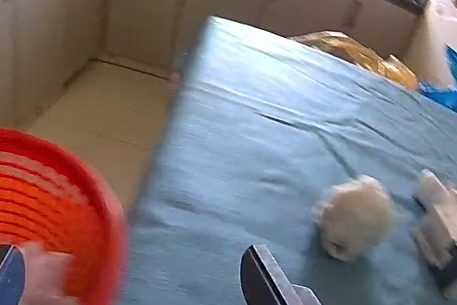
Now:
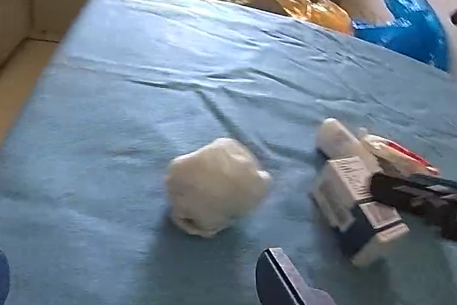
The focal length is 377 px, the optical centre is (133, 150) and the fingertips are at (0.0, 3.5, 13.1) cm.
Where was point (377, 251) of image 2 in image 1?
out of view
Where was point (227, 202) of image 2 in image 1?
[372, 233]
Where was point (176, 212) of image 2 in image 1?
[330, 237]
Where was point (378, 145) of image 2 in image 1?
out of view
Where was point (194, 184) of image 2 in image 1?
[354, 213]
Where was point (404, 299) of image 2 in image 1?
out of view
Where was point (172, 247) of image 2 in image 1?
[321, 268]
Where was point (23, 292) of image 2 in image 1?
[200, 299]
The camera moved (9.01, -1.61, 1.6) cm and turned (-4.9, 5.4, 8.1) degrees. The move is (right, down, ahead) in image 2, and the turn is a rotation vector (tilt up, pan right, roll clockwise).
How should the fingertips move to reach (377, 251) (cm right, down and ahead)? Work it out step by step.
In image 1: out of view, so can't triangulate
Depth: about 21.0 cm
Right of the camera: about 16.6 cm
Down from the camera: about 6.9 cm
Offset = (right, down, depth) - fingertips = (16.6, 6.9, 21.0) - (0.0, 3.5, 13.1) = (16.6, 3.4, 7.9) cm
Would closing now pinch that exact spot? no
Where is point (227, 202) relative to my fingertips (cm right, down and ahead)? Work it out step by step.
In image 1: (372, 233)
Lens distortion: too large to triangulate
Depth: about 21.3 cm
Right of the camera: about 5.5 cm
Down from the camera: about 3.0 cm
Offset = (right, down, depth) - fingertips = (5.5, 3.0, 21.3) - (0.0, 3.5, 13.1) = (5.5, -0.5, 8.2) cm
Would closing now pinch that exact spot? no
